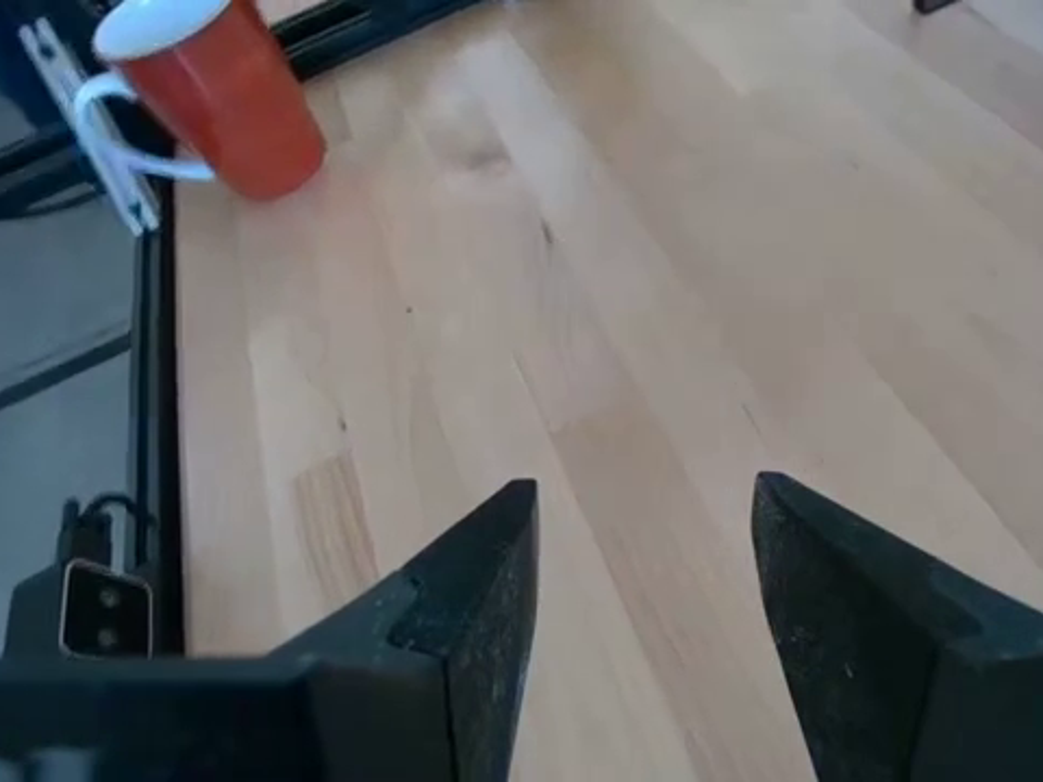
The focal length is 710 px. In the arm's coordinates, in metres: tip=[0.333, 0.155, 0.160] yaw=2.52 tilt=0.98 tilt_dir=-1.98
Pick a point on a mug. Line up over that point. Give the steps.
Mug: pixel (192, 53)
Spot straight below the gripper: (758, 712)
Error right in the picture ≈ -0.266 m
Error up in the picture ≈ 0.345 m
Picture right, in the arm's axes = (cos(yaw), sin(yaw)) = (cos(2.52), sin(2.52)) = (-0.813, 0.582)
Picture up, in the arm's axes = (-sin(yaw), cos(yaw)) = (-0.582, -0.813)
Move = error right × picture right + error up × picture up = -0.266 × (-0.813, 0.582) + 0.345 × (-0.582, -0.813) = (0.015, -0.435) m
Goal = tip + move = (0.333, 0.155) + (0.015, -0.435) = (0.348, -0.280) m
Distance to move = √(0.015² + (-0.435)²) = 0.435 m
Lined up already (within 0.02 m)? 0.435 ≥ 0.02, so no
